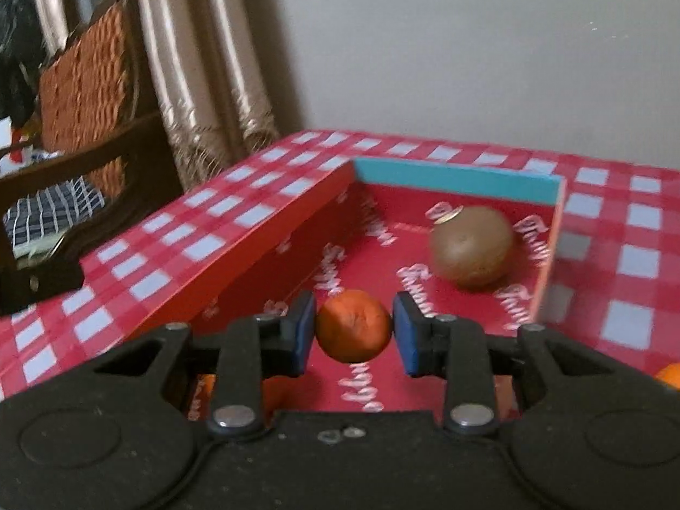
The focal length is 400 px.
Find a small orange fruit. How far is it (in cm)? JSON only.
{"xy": [354, 326], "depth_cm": 11.8}
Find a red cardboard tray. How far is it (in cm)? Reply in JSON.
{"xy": [256, 249], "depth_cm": 23.8}
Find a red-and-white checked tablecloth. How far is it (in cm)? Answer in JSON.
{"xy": [652, 216], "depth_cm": 25.5}
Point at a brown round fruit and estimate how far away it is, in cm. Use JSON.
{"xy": [472, 246], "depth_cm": 22.0}
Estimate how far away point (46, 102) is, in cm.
144.1
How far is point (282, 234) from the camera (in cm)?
25.5
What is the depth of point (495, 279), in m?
0.223
